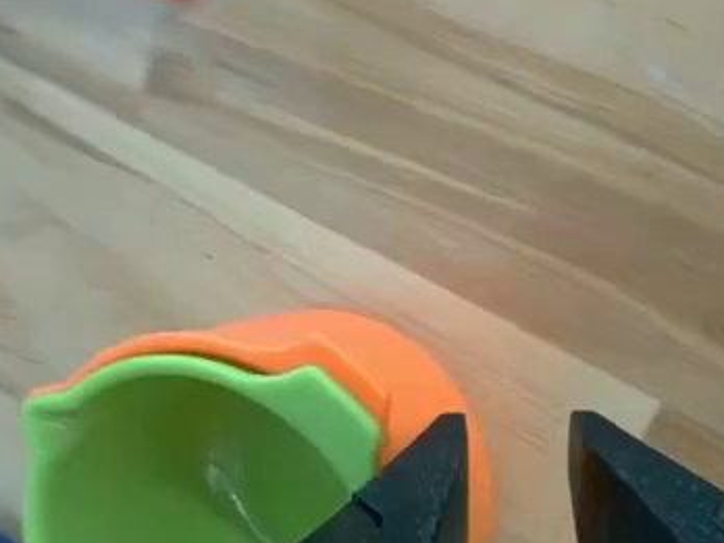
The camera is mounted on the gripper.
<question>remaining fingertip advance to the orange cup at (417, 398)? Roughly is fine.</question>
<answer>Roughly 2 centimetres.</answer>
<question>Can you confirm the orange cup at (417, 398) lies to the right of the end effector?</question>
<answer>No.</answer>
